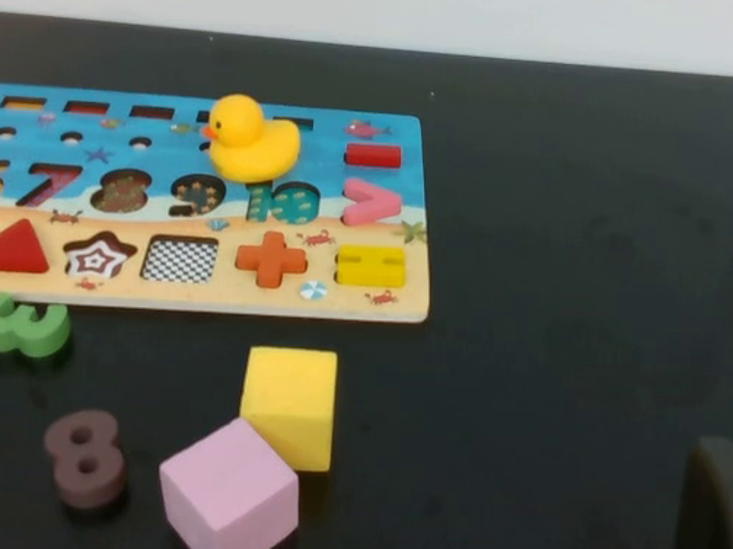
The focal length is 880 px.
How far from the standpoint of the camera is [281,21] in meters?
0.611

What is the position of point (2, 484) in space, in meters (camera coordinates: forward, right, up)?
(0.325, -0.131, -0.076)

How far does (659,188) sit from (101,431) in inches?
12.39

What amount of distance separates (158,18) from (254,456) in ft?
1.370

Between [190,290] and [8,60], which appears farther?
[8,60]

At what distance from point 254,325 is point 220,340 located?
0.053 ft

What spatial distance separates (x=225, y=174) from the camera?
45.6cm

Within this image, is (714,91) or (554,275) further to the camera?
(714,91)

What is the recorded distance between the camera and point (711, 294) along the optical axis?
418 millimetres

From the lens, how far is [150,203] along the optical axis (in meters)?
0.449

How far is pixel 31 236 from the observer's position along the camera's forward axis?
0.422 meters

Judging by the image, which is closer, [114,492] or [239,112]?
[114,492]

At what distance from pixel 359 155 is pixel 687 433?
22.3 centimetres

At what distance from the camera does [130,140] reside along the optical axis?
0.491 metres

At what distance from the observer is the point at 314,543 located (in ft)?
1.022

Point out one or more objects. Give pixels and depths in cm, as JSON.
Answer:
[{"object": "board", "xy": [226, 210], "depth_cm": 44.4}]

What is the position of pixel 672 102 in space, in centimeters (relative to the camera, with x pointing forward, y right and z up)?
(54.5, 19.1, 10.7)

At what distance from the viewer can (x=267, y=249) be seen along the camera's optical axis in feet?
1.368
